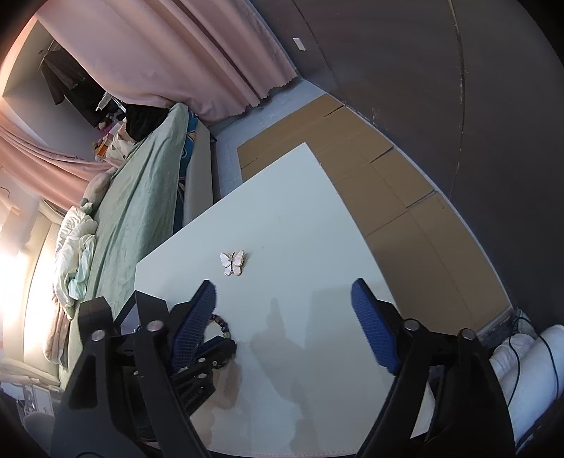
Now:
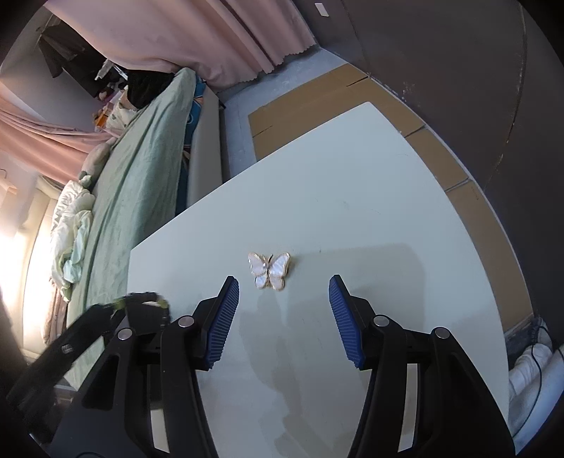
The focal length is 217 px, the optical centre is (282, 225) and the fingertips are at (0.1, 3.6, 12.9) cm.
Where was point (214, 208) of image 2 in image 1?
[201, 226]
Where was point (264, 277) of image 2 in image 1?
[229, 268]
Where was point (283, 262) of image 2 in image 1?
[240, 256]
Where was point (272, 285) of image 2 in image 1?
[234, 272]
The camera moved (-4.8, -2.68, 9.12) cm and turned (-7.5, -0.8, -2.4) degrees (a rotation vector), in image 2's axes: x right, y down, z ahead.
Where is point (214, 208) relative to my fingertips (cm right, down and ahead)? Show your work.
Match in image 1: (201, 226)
Lens distortion: too large to triangulate
Depth ~ 24.4 cm
Right of the camera ~ -7.9 cm
Down from the camera ~ -2.1 cm
Offset = (right, down, depth) - fingertips = (-7.9, -2.1, 24.4) - (0.1, 3.6, 12.9) = (-8.0, -5.7, 11.5) cm
Between the fingers? no
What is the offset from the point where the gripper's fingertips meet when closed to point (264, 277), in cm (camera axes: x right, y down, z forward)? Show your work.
Match in image 1: (229, 268)
Lens distortion: small
Corrected for the turn = (229, 268) rotated by (7.5, 0.8, 2.4) degrees = (232, 237)
Disparity in y = 237 - 277 = -40 px
Pixels from centre = 237 - 225 = 12 px
Depth = (focal length * move down - pixels from centre * move ahead) / disparity = (217 * (-2.68) - 12 * 9.12) / (-40) = (-581.56 - 109.44) / (-40) = -691 / (-40) = 17.3 cm
Right of the camera ~ -1.5 cm
Down from the camera ~ 4.3 cm
Offset = (right, down, depth) - fingertips = (-1.5, 4.3, 17.3) - (0.1, 3.6, 12.9) = (-1.6, 0.7, 4.4) cm
Between the fingers? no
